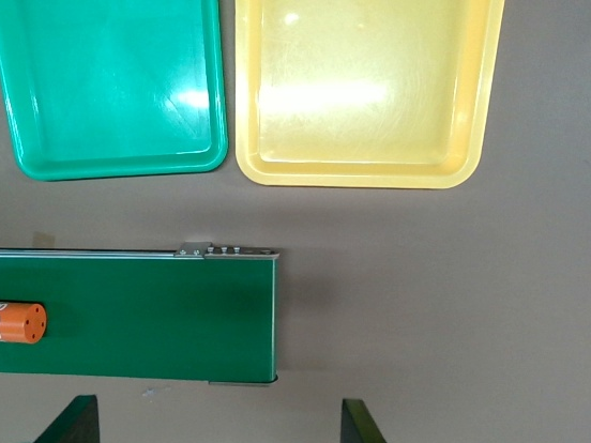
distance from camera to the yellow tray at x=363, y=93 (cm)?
About 45.9 cm.
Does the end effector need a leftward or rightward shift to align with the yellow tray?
From what I can see, right.
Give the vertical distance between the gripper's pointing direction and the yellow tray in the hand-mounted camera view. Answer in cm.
Estimate: 20.8 cm up.
